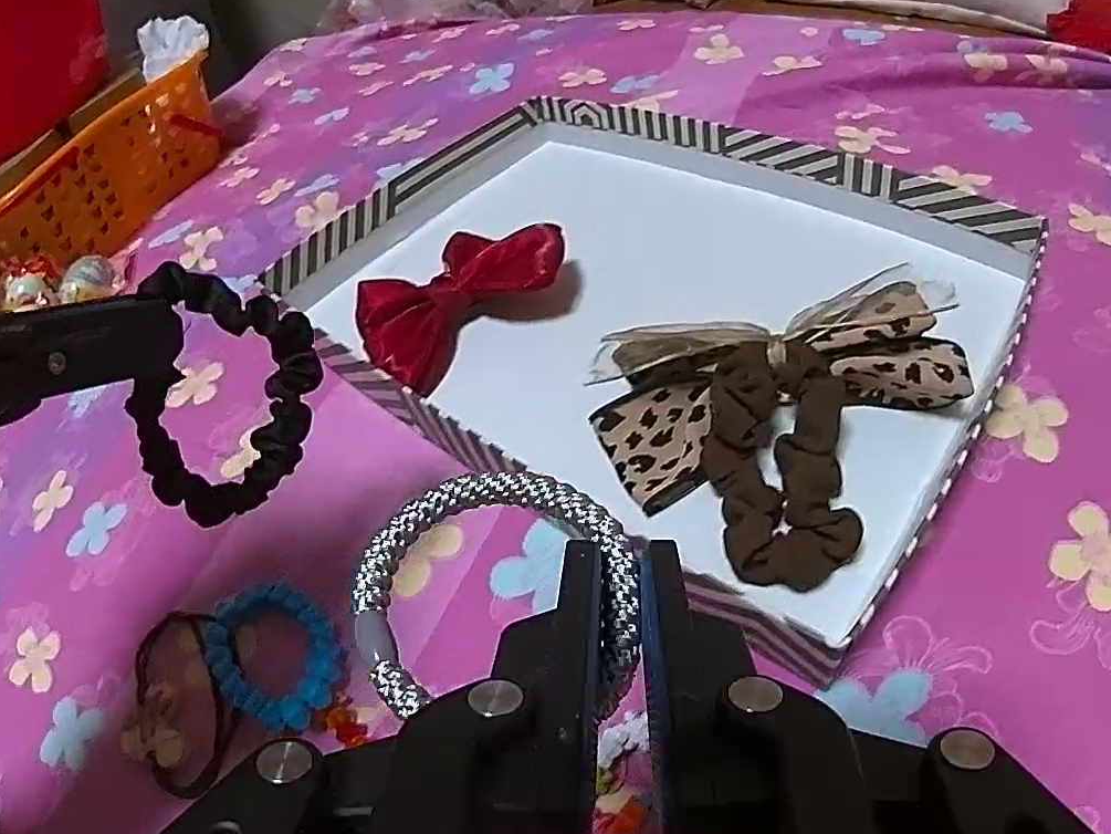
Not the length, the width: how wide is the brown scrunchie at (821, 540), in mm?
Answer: Roughly 43 millimeters.
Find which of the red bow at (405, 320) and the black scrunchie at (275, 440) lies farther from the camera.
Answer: The red bow sits farther back.
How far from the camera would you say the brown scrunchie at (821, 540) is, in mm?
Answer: The camera is 196 millimeters from the brown scrunchie at (821, 540).
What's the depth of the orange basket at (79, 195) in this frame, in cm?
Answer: That's 45.3 centimeters.
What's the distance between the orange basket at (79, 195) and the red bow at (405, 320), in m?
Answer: I'd say 0.426 meters.
